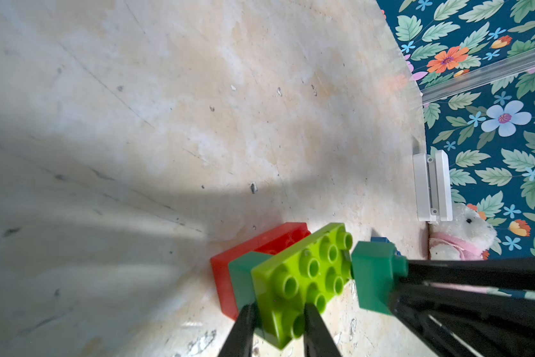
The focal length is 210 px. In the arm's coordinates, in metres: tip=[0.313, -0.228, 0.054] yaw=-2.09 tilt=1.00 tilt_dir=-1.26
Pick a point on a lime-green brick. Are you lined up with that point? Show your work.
Lime-green brick: at (304, 282)
Spot straight below the gripper: (228, 297)
Error right in the picture ≈ 0.002 m
Error up in the picture ≈ 0.014 m
Picture right, in the arm's axes = (cos(yaw), sin(yaw)) = (cos(-2.09), sin(-2.09)) = (-0.496, -0.868)
Picture up, in the arm's axes = (-sin(yaw), cos(yaw)) = (0.868, -0.496)
Move = error right × picture right + error up × picture up = 0.002 × (-0.496, -0.868) + 0.014 × (0.868, -0.496) = (0.011, -0.009) m
Target = tip + move = (0.313, -0.228) + (0.011, -0.009) = (0.324, -0.237) m
Length of the move = √(0.011² + (-0.009)²) = 0.014 m
Lined up (within 0.02 m)? 0.014 < 0.02, so yes
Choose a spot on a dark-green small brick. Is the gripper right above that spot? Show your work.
Dark-green small brick: at (242, 276)
Spot straight below the gripper: (228, 297)
Error right in the picture ≈ -0.015 m, after correcting for the viewing angle (in raw pixels, the point is right of the landing spot)
Error up in the picture ≈ 0.017 m
Picture right, in the arm's axes = (cos(yaw), sin(yaw)) = (cos(-2.09), sin(-2.09)) = (-0.496, -0.868)
Picture up, in the arm's axes = (-sin(yaw), cos(yaw)) = (0.868, -0.496)
Move = error right × picture right + error up × picture up = -0.015 × (-0.496, -0.868) + 0.017 × (0.868, -0.496) = (0.022, 0.005) m
Target = tip + move = (0.313, -0.228) + (0.022, 0.005) = (0.335, -0.223) m
Length of the move = √(0.022² + 0.005²) = 0.023 m
Lined up (within 0.02 m)? 0.023 ≥ 0.02, so no
